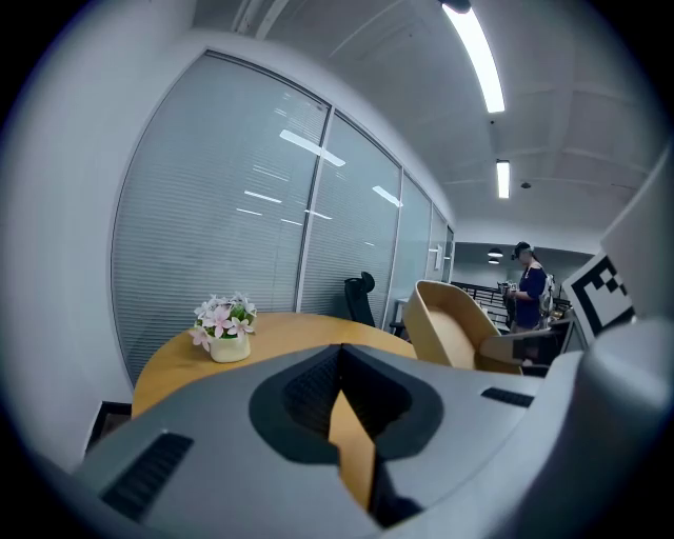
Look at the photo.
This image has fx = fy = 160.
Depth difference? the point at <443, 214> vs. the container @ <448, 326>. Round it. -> 263 cm
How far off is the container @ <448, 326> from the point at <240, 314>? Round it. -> 53 cm
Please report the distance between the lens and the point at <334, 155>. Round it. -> 106 cm
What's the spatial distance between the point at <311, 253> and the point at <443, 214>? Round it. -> 311 cm
